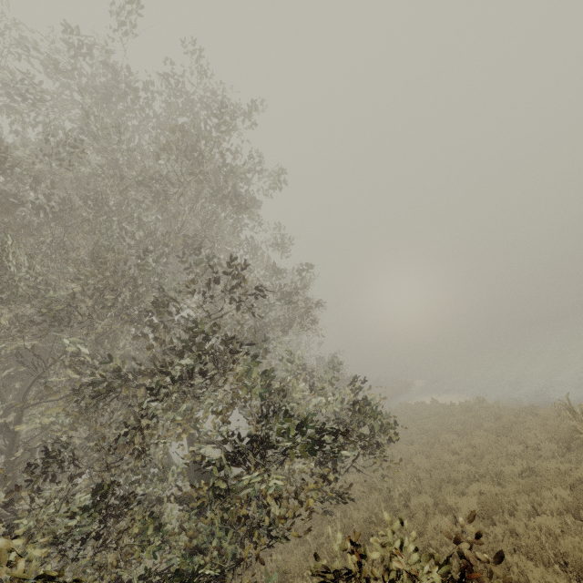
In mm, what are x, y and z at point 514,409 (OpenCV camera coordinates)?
(12124, 6421, 15867)

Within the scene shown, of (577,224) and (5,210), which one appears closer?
(5,210)

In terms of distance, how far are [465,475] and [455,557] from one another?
3.75 metres

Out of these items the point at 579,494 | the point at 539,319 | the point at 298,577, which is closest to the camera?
the point at 579,494

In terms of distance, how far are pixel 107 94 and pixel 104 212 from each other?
131 inches

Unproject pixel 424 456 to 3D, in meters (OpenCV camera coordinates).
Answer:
(6.03, 7.47, 13.16)

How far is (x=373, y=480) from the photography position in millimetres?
13188

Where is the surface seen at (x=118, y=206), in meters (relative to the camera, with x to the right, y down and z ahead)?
(-4.21, -2.08, 7.11)

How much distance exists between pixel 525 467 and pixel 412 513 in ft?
12.9

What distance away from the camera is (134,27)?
7.23m

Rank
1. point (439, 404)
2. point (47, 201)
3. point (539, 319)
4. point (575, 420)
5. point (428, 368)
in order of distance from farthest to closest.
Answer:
point (539, 319), point (428, 368), point (439, 404), point (575, 420), point (47, 201)

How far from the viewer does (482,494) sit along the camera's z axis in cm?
891

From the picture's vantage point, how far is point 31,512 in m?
4.50

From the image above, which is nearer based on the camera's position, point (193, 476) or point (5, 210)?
point (5, 210)

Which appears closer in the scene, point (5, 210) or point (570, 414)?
point (5, 210)

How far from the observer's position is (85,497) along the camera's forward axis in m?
4.88

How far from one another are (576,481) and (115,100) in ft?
54.3

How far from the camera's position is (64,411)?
4.98 meters

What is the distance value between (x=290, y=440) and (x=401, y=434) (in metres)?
16.1

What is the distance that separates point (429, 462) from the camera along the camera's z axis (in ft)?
42.2

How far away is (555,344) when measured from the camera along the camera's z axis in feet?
106

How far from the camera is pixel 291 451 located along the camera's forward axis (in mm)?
4531
